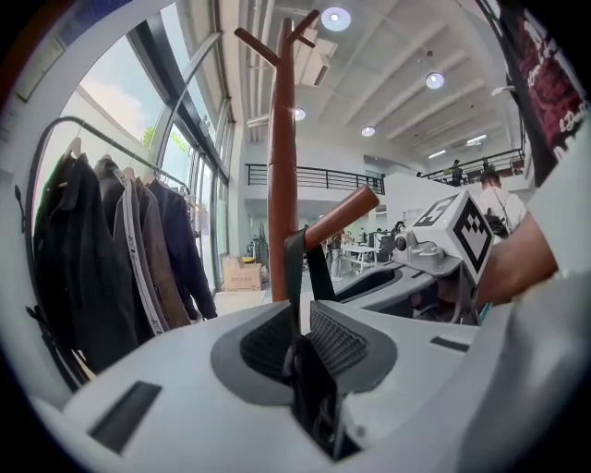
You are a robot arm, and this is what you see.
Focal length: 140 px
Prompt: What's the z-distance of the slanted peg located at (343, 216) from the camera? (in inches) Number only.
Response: 3.8

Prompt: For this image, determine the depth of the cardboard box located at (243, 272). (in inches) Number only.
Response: 98.8

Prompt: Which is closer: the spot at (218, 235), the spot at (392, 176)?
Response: spot at (218, 235)

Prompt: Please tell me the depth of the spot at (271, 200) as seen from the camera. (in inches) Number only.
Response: 5.4

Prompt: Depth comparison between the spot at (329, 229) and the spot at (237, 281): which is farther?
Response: spot at (237, 281)

